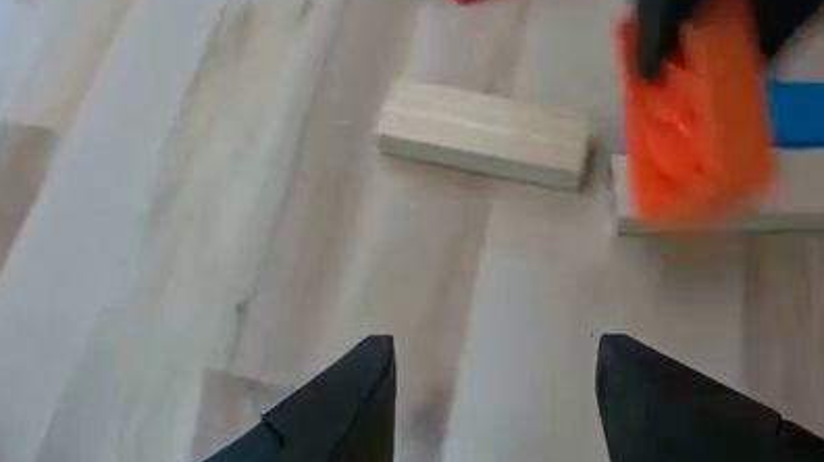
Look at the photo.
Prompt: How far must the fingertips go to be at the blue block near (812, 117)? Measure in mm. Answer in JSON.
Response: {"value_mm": 181}

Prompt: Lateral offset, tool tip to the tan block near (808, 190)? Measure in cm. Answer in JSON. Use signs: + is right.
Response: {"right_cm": 11.2}

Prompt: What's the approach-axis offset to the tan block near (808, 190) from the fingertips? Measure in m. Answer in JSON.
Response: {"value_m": 0.116}

